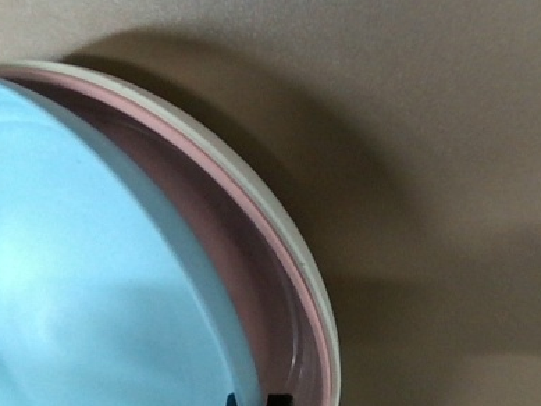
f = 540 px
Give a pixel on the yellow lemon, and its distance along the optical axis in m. I'd need a view that shows the yellow lemon, and this one doesn't.
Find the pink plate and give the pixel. (267, 266)
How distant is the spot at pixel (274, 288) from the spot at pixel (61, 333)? The distance is about 0.09 m.
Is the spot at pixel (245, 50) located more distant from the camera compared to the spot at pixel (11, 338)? nope
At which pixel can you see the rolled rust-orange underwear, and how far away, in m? I don't see any rolled rust-orange underwear in this image.
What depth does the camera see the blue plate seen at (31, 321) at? Depth: 0.22 m.
